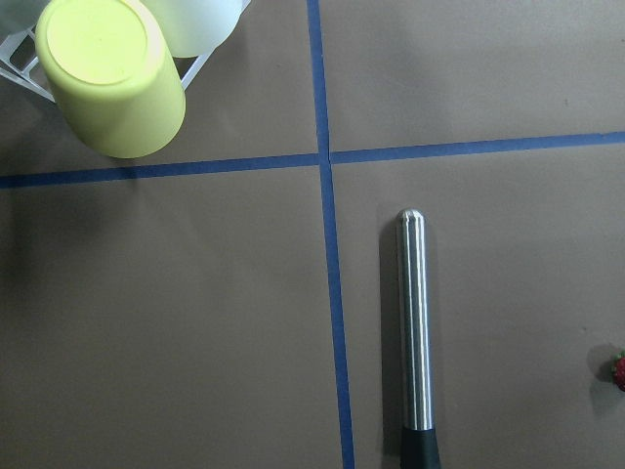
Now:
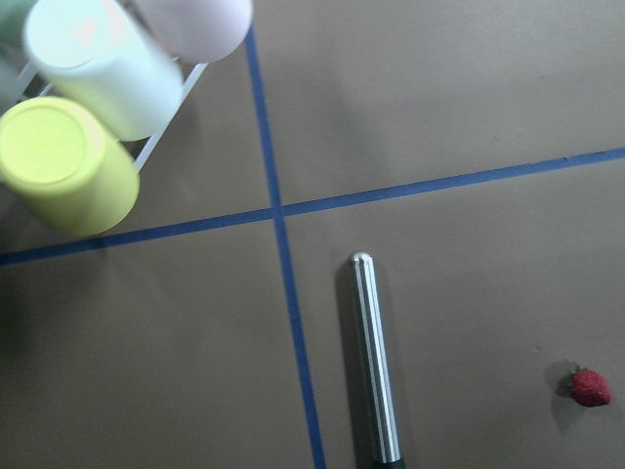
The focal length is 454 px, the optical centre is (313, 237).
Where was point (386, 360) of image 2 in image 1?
[427, 325]
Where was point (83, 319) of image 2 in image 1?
[107, 253]
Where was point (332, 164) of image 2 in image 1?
[389, 112]
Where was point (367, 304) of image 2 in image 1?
[414, 265]
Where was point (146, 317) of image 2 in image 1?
[175, 257]
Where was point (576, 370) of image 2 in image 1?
[622, 355]
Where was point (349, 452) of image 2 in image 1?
[376, 417]
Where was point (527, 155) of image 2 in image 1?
[598, 124]
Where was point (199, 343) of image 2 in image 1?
[230, 290]
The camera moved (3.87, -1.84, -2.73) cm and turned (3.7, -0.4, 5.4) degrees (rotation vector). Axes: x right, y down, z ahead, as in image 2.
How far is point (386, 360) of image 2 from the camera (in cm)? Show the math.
Same point in image 1: (427, 325)
Lens distortion: small
Corrected for the turn = (427, 325) rotated by (-3.7, 0.4, -5.4) degrees = (441, 344)
Disparity in x = 441 - 386 = 55 px
Pixels from centre = 441 - 313 = 128 px
Depth = (focal length * move right - pixels from centre * move ahead) / disparity = (454 * 3.87 - 128 * (-2.73)) / 55 = (1756.98 - (-349.44)) / 55 = 2106.42 / 55 = 38.3 cm
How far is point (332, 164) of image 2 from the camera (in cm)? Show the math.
Same point in image 1: (389, 112)
Lens distortion: small
Corrected for the turn = (389, 112) rotated by (-3.7, 0.4, -5.4) degrees = (380, 136)
Disparity in x = 380 - 332 = 48 px
Pixels from centre = 380 - 313 = 67 px
Depth = (focal length * move right - pixels from centre * move ahead) / disparity = (454 * 3.87 - 67 * (-2.73)) / 48 = (1756.98 - (-182.91)) / 48 = 1939.89 / 48 = 40.4 cm
